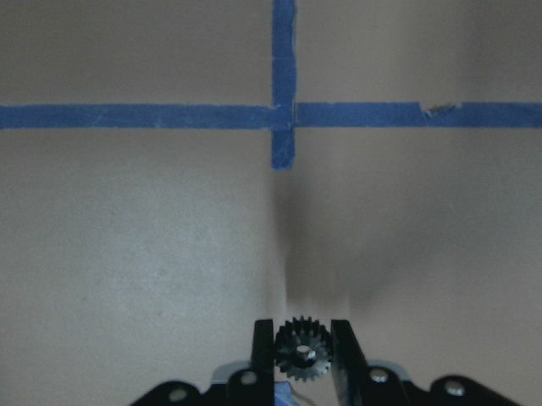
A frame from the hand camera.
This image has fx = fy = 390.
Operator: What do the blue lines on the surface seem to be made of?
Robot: They seem to be made of strips of adhesive tape, like painter's tape.
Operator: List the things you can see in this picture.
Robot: Gripper fingers, a gear, blue tape, a plain surface
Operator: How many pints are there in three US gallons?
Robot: There are 24 pints in three US gallons.
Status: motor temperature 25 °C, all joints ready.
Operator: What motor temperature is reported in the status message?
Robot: The reported motor temperature is 25 °C.
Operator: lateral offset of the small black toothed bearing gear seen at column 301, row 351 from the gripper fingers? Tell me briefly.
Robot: Should be 1 millimeter to the left.
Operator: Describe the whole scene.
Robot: A dark gripper at the bottom of the view is holding a small toothed gear between its fingers. Below it is a plain greyish surface marked with crossing strips of blue tape. The lighting is dim and a soft shadow falls on the surface.
